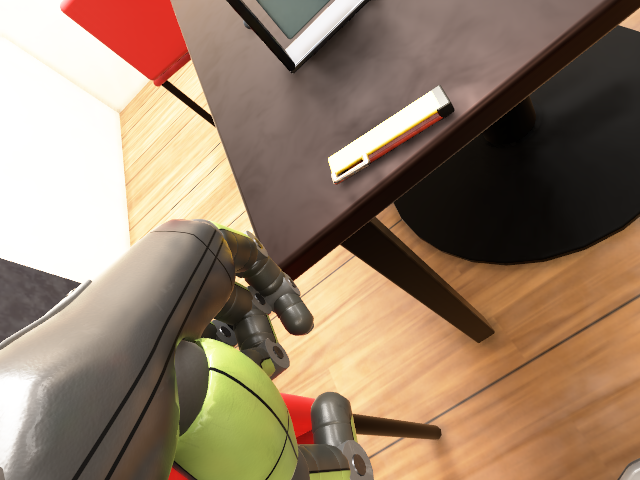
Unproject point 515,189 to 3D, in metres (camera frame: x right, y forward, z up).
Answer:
(0.496, 1.044, 0.128)

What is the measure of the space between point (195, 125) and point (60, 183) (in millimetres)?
728

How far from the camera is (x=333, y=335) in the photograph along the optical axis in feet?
4.044

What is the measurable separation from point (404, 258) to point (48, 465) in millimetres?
560

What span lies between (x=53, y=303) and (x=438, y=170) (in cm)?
139.7

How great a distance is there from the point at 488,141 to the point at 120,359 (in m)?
1.179

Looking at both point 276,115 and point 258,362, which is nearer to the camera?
point 258,362

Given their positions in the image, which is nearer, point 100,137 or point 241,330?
point 241,330

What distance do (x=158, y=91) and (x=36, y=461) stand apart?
10.015ft

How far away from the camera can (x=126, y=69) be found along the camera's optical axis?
281.0 centimetres

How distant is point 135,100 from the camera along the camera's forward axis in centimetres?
292.0

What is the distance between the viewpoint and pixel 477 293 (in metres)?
1.039

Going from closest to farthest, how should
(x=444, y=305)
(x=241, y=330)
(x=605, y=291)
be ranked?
1. (x=241, y=330)
2. (x=444, y=305)
3. (x=605, y=291)

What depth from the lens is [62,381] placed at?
0.226ft

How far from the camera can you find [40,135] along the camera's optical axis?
84.31 inches

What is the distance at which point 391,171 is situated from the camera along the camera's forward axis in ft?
1.275

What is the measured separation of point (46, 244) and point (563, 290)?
1873mm

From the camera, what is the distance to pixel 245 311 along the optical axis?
0.175 metres

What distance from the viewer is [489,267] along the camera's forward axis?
3.437 ft

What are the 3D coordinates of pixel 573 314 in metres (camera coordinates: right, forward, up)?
(0.557, 0.904, -0.164)

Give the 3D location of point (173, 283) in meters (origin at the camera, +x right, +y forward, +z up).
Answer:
(-0.037, 0.103, -0.011)

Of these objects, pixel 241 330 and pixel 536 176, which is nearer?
pixel 241 330

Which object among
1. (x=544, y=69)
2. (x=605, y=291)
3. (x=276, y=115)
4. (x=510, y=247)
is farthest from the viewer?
(x=510, y=247)
